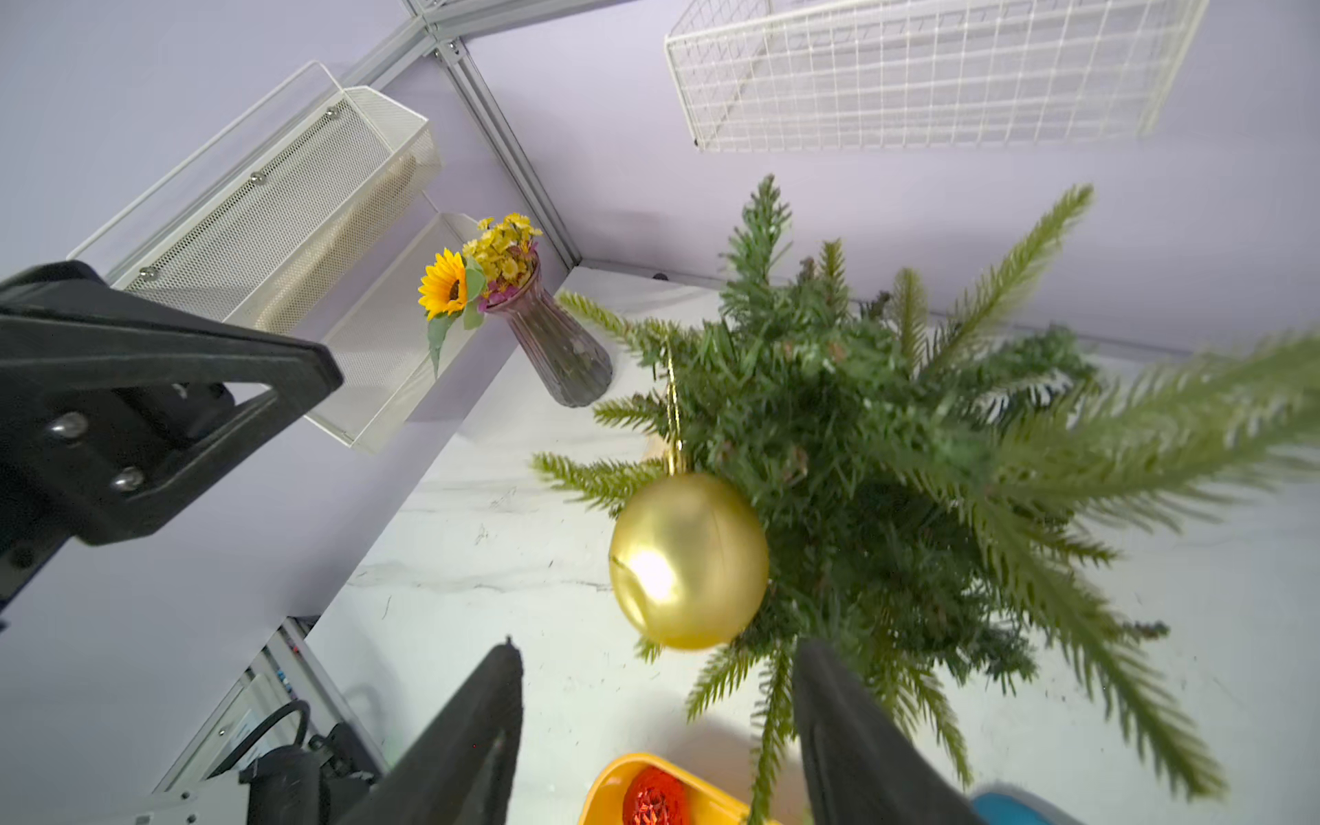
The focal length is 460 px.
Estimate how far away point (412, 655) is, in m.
0.579
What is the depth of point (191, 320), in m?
0.148
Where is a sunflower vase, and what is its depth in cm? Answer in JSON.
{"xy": [564, 343], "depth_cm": 64.0}
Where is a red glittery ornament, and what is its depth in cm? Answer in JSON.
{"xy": [654, 795], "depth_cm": 40.0}
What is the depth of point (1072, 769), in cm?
34.0
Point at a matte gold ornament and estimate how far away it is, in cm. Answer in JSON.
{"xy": [687, 559], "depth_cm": 15.0}
